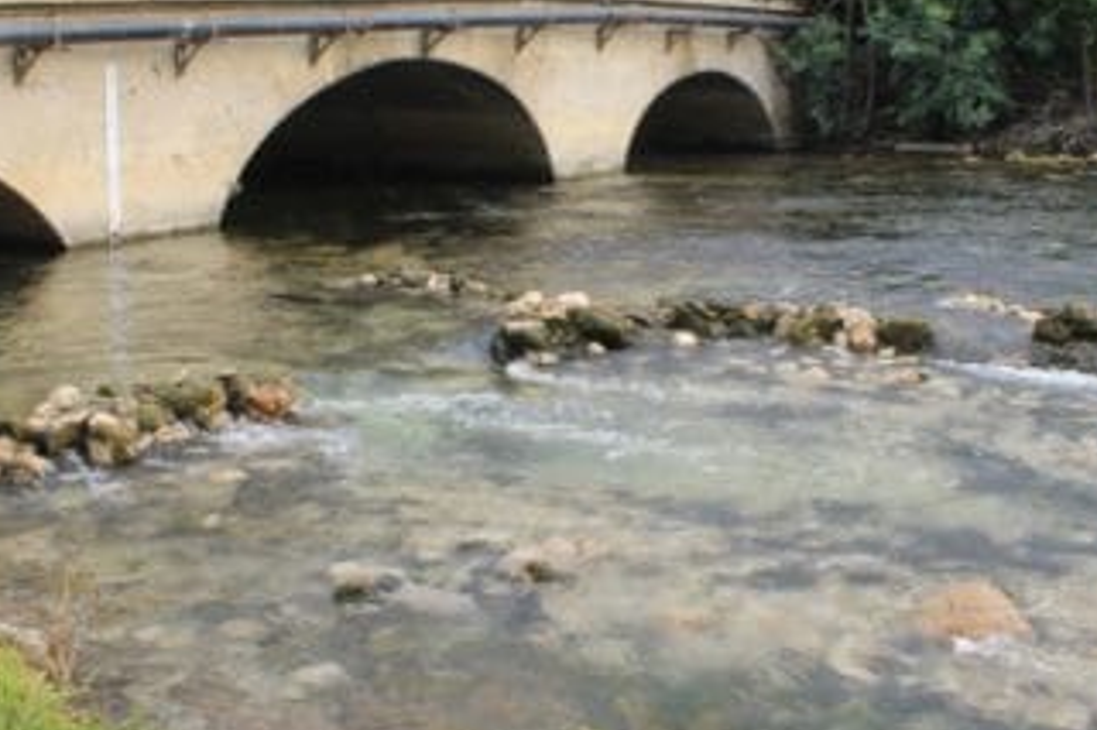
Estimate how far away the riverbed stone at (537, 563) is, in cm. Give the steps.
Edges: (500, 560), (583, 560)
Physical span ≈ 35.5 cm
Span in pixels = 583 − 500 = 83 px
Focal length ≈ 1740 px
Distance from the camera = focal length × physical span / span in pixels = 1740 × 35.5 / 83 = 744.2 cm
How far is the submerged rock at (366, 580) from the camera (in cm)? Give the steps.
Edges: (329, 586), (403, 577)
Physical span ≈ 31.1 cm
Span in pixels = √((403 − 329)² + (586 − 577)²) = 75 px
Distance from the camera = focal length × physical span / span in pixels = 1740 × 31.1 / 75 = 721.5 cm
